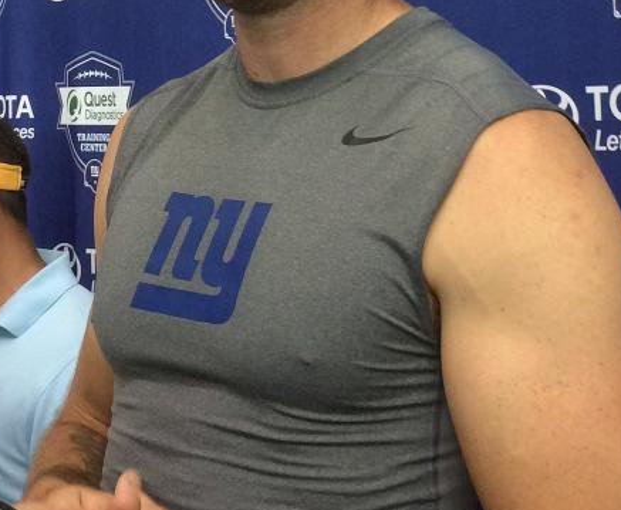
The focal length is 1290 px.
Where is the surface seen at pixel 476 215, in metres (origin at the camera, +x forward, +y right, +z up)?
(0.89, 0.11, 0.03)

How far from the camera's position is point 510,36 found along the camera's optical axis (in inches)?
63.8

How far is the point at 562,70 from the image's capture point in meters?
1.58

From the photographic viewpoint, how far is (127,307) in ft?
3.47

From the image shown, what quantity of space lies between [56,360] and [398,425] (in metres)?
1.11

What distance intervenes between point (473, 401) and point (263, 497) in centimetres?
18

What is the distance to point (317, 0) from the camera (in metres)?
1.05

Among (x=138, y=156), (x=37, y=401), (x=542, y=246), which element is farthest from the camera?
(x=37, y=401)

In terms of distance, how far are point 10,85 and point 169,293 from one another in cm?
141

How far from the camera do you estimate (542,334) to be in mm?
856

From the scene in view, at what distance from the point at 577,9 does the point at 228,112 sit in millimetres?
634

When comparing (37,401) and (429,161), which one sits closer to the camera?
(429,161)

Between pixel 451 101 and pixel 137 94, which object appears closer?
pixel 451 101

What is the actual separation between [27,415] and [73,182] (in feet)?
1.72

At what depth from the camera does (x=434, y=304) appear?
3.01 ft

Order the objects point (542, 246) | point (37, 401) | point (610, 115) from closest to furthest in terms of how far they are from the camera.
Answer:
point (542, 246)
point (610, 115)
point (37, 401)

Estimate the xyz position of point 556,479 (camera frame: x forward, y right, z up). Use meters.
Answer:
(0.85, 0.16, -0.15)

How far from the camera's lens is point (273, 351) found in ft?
3.08

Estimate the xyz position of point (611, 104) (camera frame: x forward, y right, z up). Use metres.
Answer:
(1.54, 0.36, 0.18)

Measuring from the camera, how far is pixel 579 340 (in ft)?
2.80

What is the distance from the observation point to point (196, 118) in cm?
113

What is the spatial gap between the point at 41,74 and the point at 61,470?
4.09 feet

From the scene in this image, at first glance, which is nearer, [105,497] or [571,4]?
[105,497]
